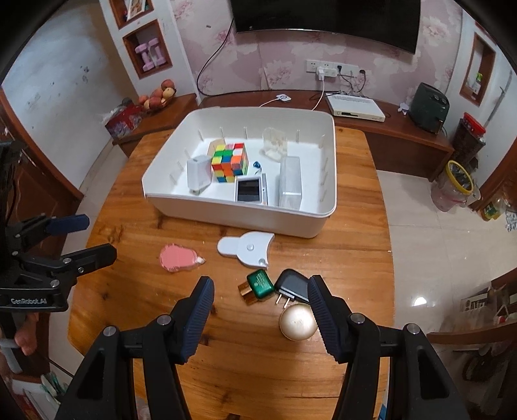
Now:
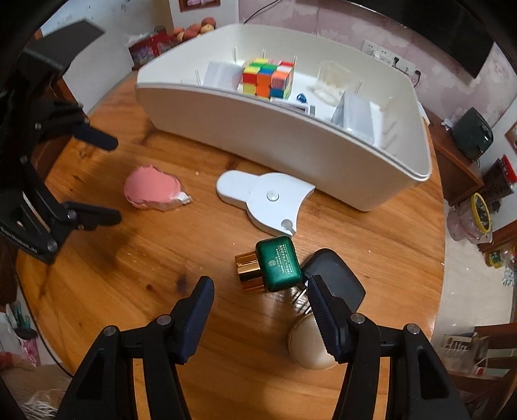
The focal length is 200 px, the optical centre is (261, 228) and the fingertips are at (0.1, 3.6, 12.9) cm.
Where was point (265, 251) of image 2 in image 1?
[251, 279]
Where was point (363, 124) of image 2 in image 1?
[294, 184]
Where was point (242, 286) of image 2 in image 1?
[245, 301]
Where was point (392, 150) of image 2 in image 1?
[325, 185]
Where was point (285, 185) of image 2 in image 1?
[256, 238]
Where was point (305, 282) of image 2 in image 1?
[279, 290]
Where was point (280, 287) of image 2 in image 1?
[263, 296]
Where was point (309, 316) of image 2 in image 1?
[287, 309]
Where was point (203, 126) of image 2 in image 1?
[197, 214]
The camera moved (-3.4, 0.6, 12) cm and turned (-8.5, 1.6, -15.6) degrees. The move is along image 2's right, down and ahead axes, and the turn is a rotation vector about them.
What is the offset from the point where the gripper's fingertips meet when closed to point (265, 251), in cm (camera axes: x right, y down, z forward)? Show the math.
In image 1: (251, 279)
Lens distortion: small
Corrected for the turn = (251, 279) rotated by (8.5, -1.6, 15.6) degrees = (237, 244)
Parallax in x = 237 − 265 = -28 px
Pixels from centre = 237 − 261 = -24 px
Depth = (focal length × move right − pixels from centre × move ahead) ÷ parallax = (200 × (-3.4) − (-24) × 12) ÷ (-28) = (-680 − (-288)) ÷ (-28) = -392 ÷ (-28) = 14.0 cm
Right of the camera = (x − centre x) × depth ÷ focal length = (265 − 261) × 14.0 ÷ 200 = 0.3 cm
Down from the camera = (y − centre y) × depth ÷ focal length = (251 − 228) × 14.0 ÷ 200 = 1.6 cm
Offset = (right, down, depth) − fingertips = (0.3, 1.6, 14.0) − (0.1, 3.6, 12.9) = (0.2, -2.0, 1.1) cm
Would closing now pinch that exact spot? no
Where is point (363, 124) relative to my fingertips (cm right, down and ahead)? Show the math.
In image 1: (294, 184)
Lens distortion: too large to triangulate
Depth by eye ≈ 15.2 cm
Right of the camera ≈ 9.6 cm
Down from the camera ≈ -9.8 cm
Offset = (right, down, depth) − fingertips = (9.6, -9.8, 15.2) − (0.1, 3.6, 12.9) = (9.5, -13.4, 2.3) cm
Would closing now pinch that exact spot? no
